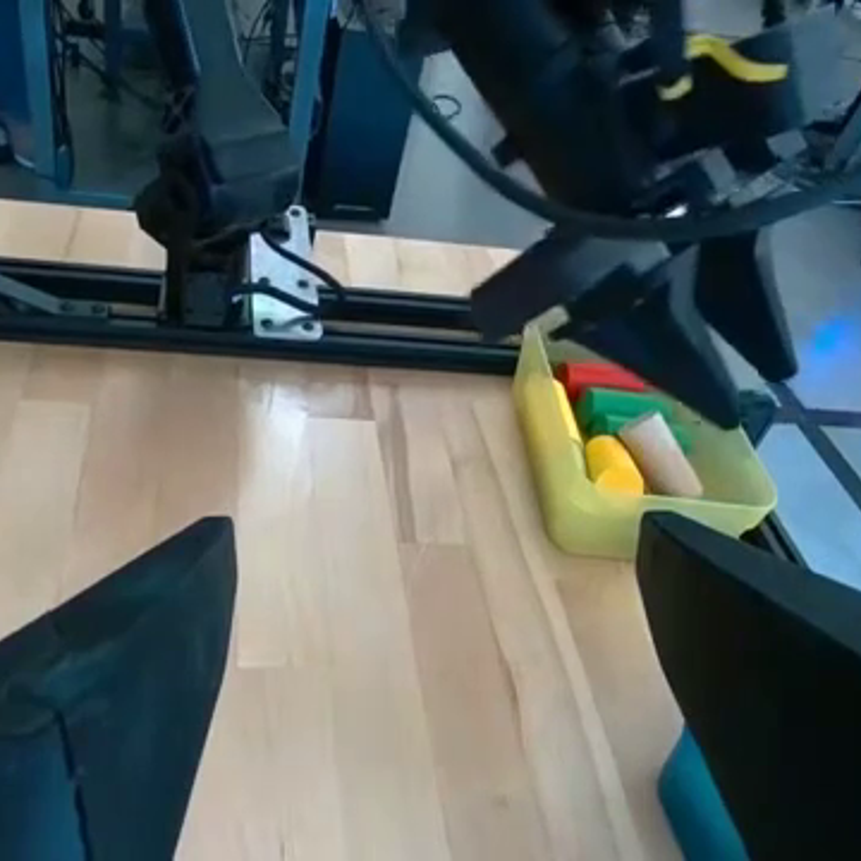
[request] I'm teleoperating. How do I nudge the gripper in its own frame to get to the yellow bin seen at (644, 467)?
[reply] right: 18.2 cm, down: 15.0 cm and forward: 37.3 cm
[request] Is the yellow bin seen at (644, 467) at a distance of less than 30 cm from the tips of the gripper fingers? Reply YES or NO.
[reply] NO
